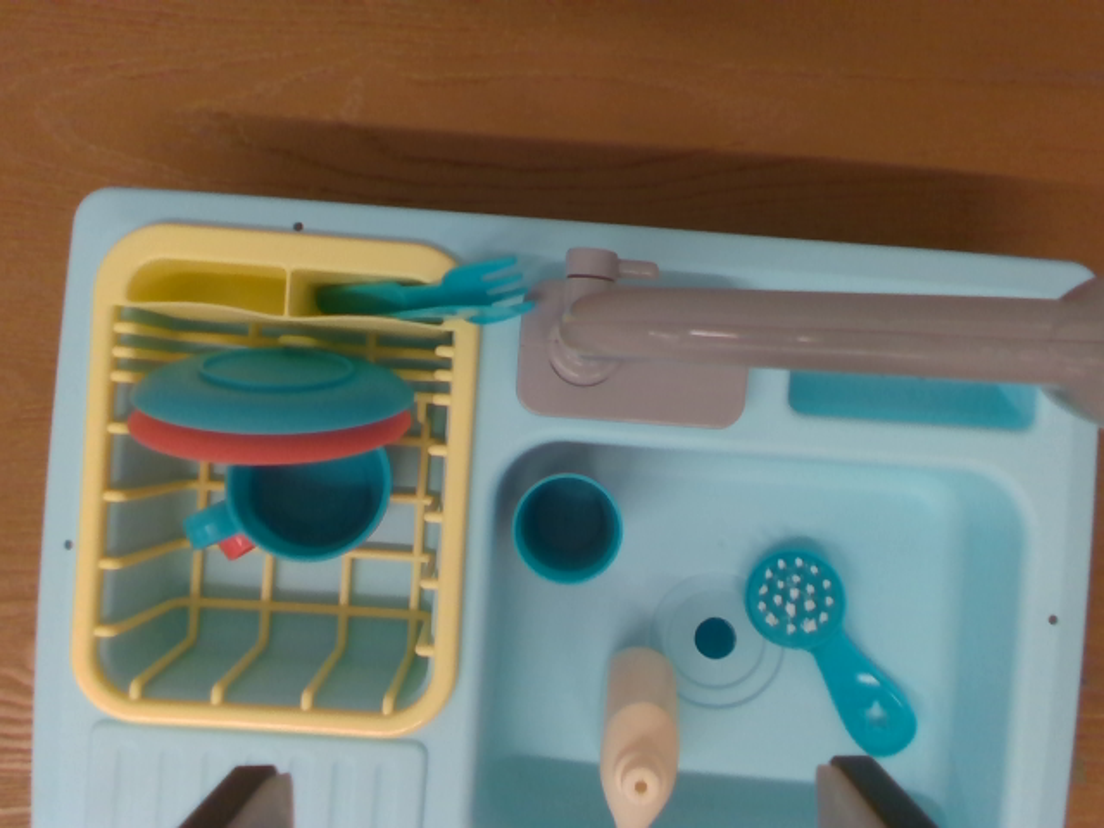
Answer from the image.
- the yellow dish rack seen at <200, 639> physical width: 14.1 centimetres
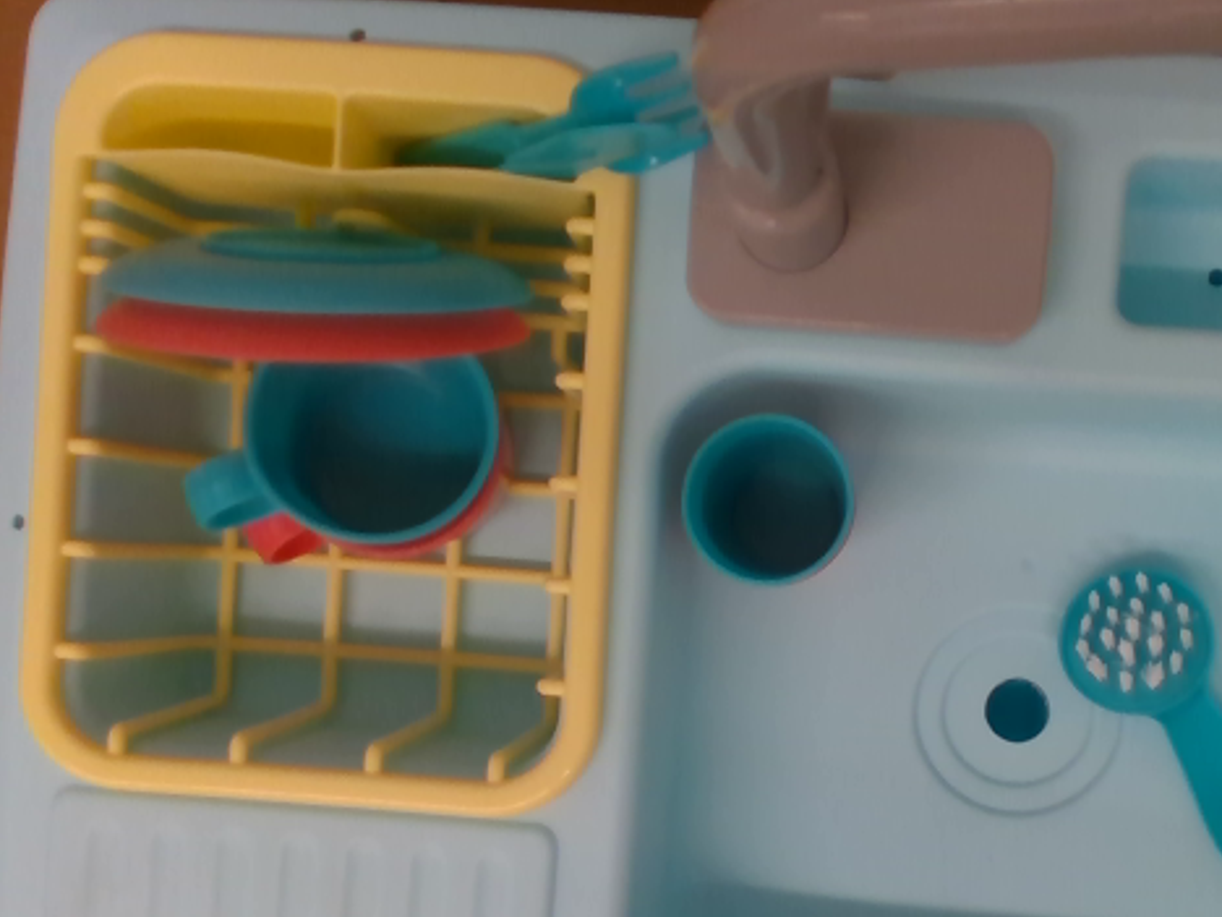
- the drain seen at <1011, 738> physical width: 4.5 centimetres
